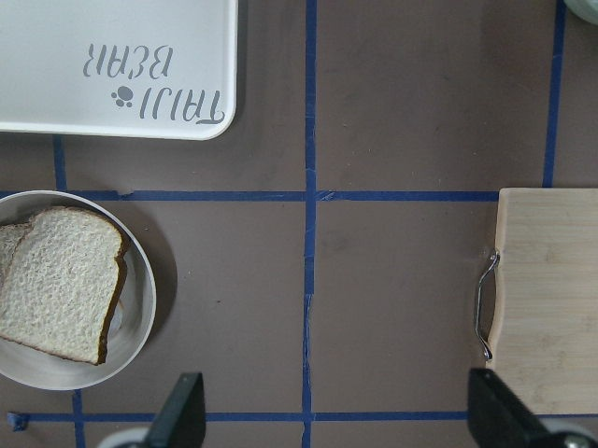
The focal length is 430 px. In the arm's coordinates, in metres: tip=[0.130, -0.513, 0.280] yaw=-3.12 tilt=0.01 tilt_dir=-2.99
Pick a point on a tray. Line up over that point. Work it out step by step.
Tray: pixel (106, 67)
Where the gripper would land: (311, 256)
Offset right in the image ≈ -0.190 m
Offset up in the image ≈ 0.186 m
Image right, in the arm's axes = (cos(yaw), sin(yaw)) = (cos(-3.12), sin(-3.12)) = (-1.000, -0.022)
Image up, in the arm's axes = (-sin(yaw), cos(yaw)) = (0.022, -1.000)
Move = offset right · image right + offset up · image up = -0.190 · (-1.000, -0.022) + 0.186 · (0.022, -1.000) = (0.194, -0.182) m
New position = tip + move = (0.130, -0.513) + (0.194, -0.182) = (0.324, -0.695) m
Length of the move = √(0.194² + (-0.182)²) = 0.266 m
Lined up before the move (within 0.02 m)? 0.266 ≥ 0.02, so no
